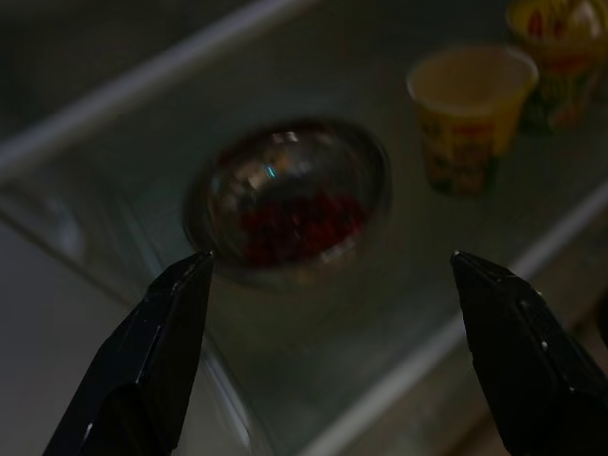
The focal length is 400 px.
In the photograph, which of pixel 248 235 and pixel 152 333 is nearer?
pixel 152 333

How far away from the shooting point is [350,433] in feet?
0.83

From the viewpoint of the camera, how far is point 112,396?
0.06m

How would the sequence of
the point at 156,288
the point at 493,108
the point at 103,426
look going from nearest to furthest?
the point at 103,426 < the point at 156,288 < the point at 493,108

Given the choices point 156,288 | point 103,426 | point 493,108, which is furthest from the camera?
point 493,108

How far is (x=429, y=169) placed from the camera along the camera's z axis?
1.095ft

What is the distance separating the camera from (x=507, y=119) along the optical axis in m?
0.28

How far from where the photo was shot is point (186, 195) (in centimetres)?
31.4

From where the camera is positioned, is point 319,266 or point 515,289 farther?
point 319,266

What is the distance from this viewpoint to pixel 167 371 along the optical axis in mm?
73

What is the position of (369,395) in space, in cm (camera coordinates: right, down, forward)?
(4.4, 11.4, 26.8)

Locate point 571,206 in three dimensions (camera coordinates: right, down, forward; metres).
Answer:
(0.217, -0.017, 0.316)

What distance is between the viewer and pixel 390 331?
0.30m

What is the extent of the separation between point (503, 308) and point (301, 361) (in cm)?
23.9

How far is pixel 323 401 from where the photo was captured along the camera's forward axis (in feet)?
0.90

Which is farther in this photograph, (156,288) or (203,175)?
(203,175)

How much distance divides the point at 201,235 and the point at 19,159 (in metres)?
0.16

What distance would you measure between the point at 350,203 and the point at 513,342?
0.790ft

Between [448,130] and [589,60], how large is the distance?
0.432 feet

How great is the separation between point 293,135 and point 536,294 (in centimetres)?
27.8

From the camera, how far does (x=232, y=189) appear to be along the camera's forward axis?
333mm

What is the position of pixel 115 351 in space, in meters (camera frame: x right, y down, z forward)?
(-0.033, 0.022, 0.070)

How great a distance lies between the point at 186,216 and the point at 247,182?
6.2 centimetres
